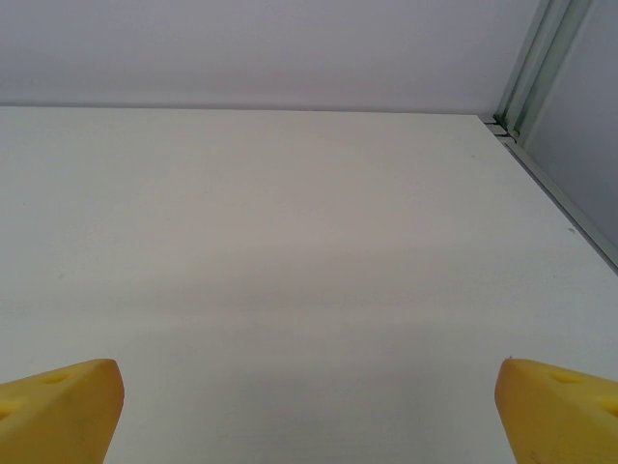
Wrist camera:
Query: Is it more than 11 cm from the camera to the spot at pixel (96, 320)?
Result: Yes.
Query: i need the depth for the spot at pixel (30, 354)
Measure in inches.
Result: 7.3 in.
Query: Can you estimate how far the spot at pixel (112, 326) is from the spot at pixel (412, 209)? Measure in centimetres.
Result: 21.3 cm.
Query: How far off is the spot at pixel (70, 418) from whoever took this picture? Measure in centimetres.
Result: 7.4 cm.
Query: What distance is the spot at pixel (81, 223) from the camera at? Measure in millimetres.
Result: 258 mm.
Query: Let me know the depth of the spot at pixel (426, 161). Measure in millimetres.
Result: 337 mm.
